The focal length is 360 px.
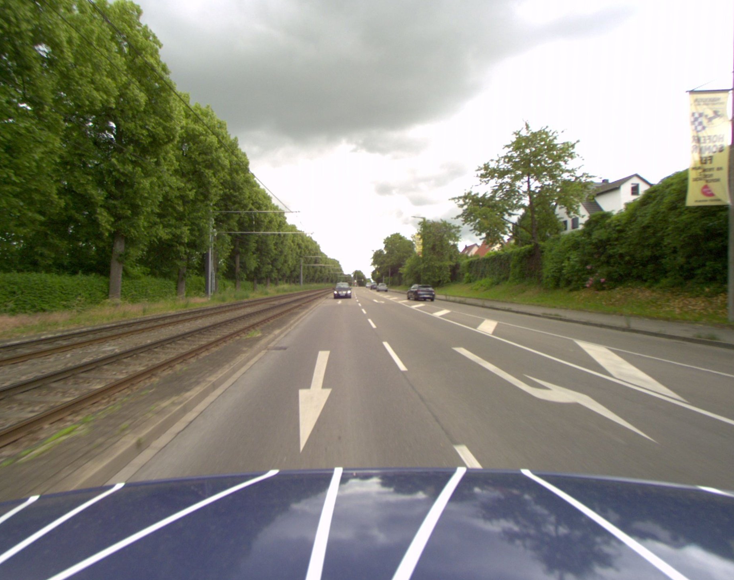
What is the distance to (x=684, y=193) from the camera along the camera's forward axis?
579 inches

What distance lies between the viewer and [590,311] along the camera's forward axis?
60.4 feet

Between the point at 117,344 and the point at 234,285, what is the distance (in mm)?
29971

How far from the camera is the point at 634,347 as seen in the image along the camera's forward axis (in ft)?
33.2

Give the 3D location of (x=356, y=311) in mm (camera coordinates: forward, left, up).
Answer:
(20157, 699, -1175)

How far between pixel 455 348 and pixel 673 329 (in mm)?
8728

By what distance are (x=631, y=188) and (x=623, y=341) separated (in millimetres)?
38193

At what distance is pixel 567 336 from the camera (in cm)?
1172

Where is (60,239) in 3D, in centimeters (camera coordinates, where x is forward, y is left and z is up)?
(1575, 1429, 233)

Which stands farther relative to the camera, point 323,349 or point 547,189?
point 547,189

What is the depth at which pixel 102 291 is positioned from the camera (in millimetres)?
17336

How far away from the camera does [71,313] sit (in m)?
15.1

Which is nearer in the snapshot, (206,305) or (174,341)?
(174,341)

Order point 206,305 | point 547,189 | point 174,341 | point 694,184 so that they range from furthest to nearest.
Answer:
point 547,189, point 206,305, point 694,184, point 174,341

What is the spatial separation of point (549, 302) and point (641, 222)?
7.19 metres

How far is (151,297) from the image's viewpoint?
2174 centimetres

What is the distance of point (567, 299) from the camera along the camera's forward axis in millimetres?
22014

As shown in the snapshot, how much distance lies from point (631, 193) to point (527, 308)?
28682 millimetres

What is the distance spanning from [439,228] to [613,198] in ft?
61.9

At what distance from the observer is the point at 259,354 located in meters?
8.30

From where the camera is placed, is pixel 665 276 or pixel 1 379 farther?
pixel 665 276

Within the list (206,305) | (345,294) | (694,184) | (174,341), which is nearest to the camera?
(174,341)

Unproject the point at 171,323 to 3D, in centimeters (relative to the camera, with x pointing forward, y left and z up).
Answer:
(1617, 915, -155)
